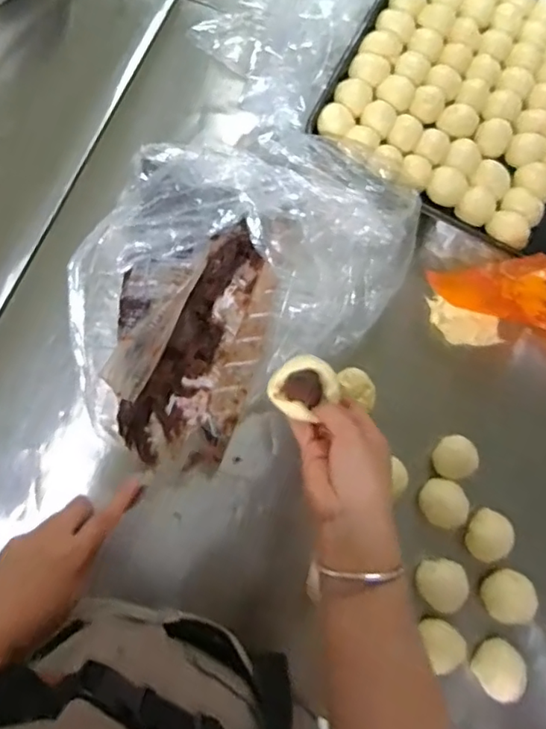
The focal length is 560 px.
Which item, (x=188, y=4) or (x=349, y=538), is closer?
(x=349, y=538)

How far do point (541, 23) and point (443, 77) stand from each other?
0.540 ft

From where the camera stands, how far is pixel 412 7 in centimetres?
74.9

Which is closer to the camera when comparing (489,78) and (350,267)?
(350,267)

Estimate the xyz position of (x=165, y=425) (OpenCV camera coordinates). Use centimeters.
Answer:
(-13.1, 7.1, 69.3)

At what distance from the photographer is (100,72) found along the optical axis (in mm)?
779

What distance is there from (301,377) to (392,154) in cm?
36.7

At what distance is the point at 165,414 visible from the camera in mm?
695

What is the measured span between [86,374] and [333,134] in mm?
437

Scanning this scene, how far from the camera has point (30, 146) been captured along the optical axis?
0.749 metres

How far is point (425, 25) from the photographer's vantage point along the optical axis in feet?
2.456

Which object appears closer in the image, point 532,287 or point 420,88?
point 532,287

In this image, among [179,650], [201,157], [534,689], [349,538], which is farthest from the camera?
[534,689]

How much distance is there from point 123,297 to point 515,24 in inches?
25.85

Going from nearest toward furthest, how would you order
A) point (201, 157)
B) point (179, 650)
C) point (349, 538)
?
point (349, 538) → point (179, 650) → point (201, 157)

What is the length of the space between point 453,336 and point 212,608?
467mm

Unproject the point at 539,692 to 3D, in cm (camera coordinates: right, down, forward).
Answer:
(29.8, 36.4, 72.4)

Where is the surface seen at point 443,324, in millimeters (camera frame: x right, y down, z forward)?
(212, -54, 727)

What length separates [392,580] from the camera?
16.91 inches

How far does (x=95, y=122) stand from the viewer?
76.6 cm

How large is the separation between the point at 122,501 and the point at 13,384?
0.262 meters

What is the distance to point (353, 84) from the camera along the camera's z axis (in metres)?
0.721

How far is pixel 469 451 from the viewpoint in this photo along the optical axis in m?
0.687
